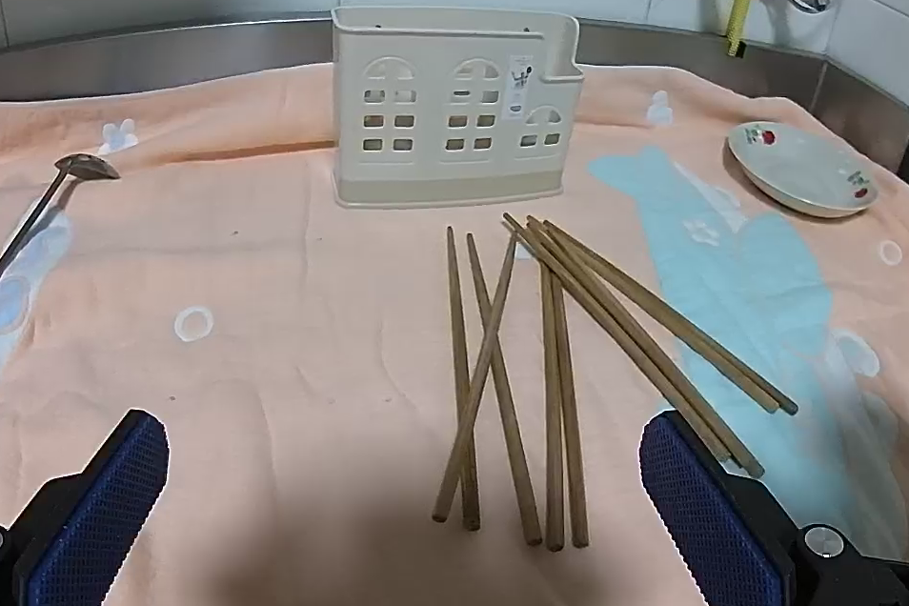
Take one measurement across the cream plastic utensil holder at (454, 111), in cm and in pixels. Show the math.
Actual size ≈ 15.7 cm
Edges: (458, 8), (458, 204)
Size in the image = 204 - 8 = 196 px
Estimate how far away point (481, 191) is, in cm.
46.3
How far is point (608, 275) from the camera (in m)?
0.397
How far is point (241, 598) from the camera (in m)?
0.210
